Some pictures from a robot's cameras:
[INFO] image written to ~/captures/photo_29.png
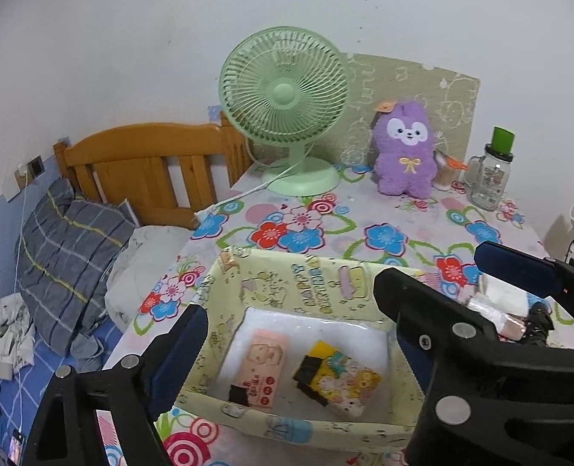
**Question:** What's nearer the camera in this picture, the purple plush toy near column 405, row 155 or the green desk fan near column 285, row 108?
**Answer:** The green desk fan is nearer.

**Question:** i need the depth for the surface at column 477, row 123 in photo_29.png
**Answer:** 48.7 centimetres, roughly.

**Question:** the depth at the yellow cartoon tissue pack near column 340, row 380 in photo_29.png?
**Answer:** Estimated at 20.3 centimetres.

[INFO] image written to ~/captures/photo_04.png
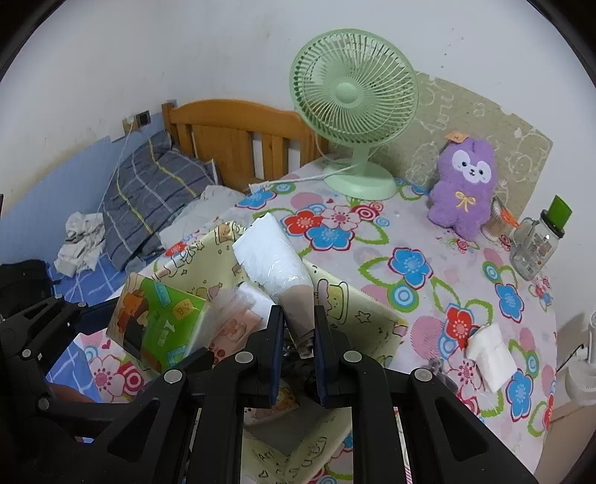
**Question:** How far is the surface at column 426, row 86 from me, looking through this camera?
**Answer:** Roughly 34.4 centimetres from the viewpoint.

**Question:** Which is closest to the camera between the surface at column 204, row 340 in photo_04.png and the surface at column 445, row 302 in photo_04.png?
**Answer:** The surface at column 204, row 340 in photo_04.png is nearer.

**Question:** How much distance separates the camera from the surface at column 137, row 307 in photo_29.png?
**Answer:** Close to 42.5 centimetres.

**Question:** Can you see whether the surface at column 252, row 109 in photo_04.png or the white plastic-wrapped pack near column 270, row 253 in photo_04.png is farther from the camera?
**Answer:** The farther one is the surface at column 252, row 109 in photo_04.png.

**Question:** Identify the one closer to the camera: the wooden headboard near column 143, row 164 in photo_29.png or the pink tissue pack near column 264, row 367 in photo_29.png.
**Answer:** Looks like the pink tissue pack.

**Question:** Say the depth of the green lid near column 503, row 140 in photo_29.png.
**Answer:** 38.3 centimetres from the camera.

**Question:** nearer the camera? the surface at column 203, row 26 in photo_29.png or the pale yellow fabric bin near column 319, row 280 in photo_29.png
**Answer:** Pretty sure it's the pale yellow fabric bin near column 319, row 280 in photo_29.png.

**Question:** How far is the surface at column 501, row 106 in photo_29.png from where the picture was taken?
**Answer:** Looks like 43.5 centimetres.

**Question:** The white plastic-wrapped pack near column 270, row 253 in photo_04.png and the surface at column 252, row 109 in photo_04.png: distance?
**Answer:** That's roughly 69.5 centimetres.

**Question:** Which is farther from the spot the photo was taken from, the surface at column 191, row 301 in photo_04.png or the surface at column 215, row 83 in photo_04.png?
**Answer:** That would be the surface at column 215, row 83 in photo_04.png.

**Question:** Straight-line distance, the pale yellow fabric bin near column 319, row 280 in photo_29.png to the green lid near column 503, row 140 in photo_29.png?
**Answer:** My estimate is 49.4 centimetres.

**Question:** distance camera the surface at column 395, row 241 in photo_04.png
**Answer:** Looks like 36.0 centimetres.

